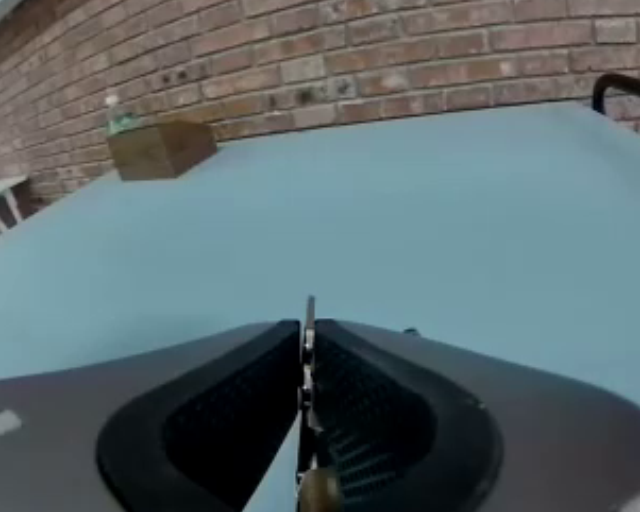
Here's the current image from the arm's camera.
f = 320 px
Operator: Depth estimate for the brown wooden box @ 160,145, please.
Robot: It's 0.560 m away.
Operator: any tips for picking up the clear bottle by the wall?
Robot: Grip gently around the body, keep it upright
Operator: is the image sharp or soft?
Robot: Fairly soft, low detail
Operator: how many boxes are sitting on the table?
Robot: There is one box on the table.
